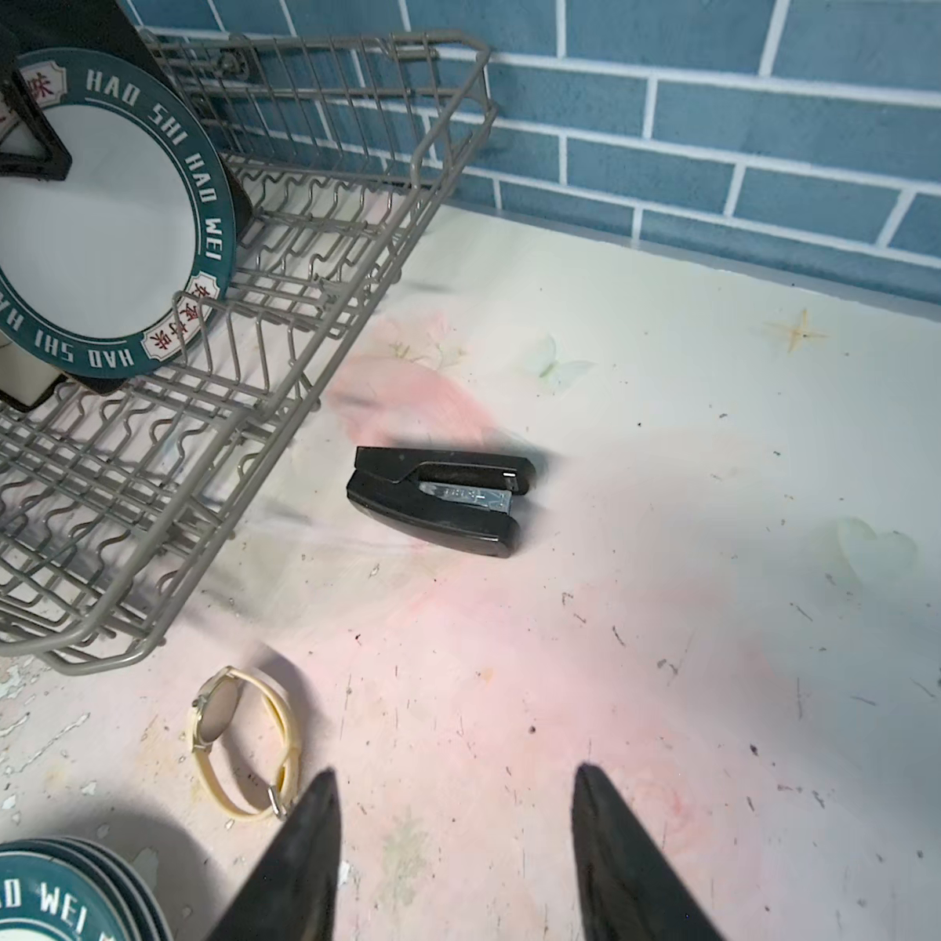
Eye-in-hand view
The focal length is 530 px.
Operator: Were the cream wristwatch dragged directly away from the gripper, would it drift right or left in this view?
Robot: left
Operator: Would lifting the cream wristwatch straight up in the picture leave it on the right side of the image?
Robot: no
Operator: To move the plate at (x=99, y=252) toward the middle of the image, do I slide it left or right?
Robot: right
